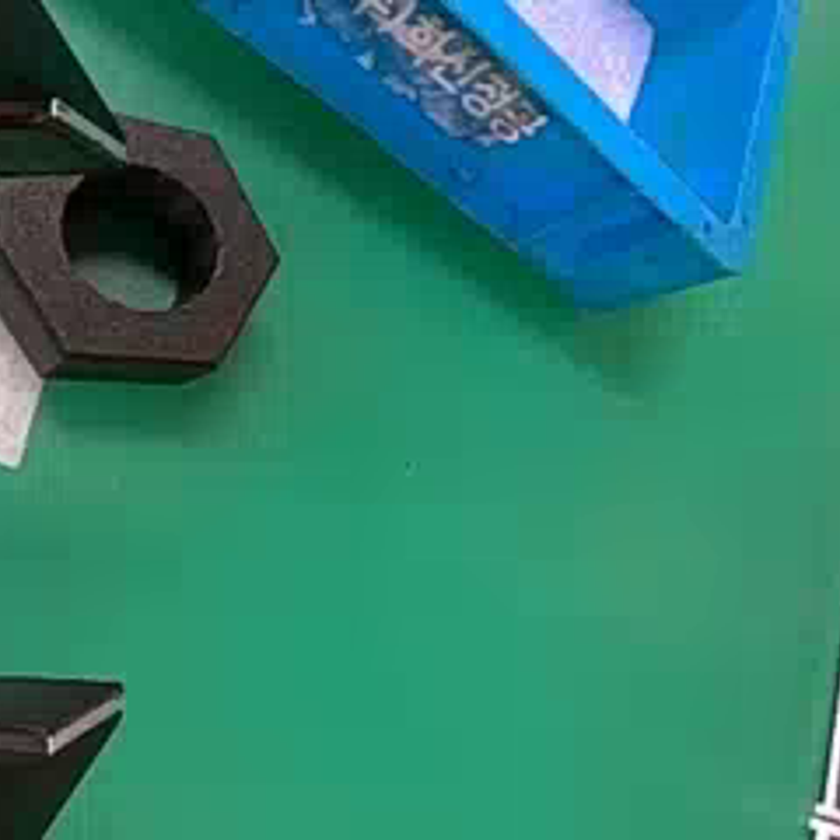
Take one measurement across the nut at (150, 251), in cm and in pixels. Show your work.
Actual size ≈ 8.9 cm
Edge pixels: (9, 324), (246, 203)
Size in pixels = √((246 − 9)² + (324 − 203)²) = 266 px
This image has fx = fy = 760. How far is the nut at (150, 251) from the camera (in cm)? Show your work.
Depth = focal length × actual size / size in pixels = 760 × 8.9 / 266 = 25.4 cm
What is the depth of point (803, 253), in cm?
60.8
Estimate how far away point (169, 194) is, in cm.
27.1
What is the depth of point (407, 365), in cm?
37.4
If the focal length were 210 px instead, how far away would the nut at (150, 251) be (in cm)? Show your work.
Depth = focal length × actual size / size in pixels = 210 × 8.9 / 266 = 7.0 cm
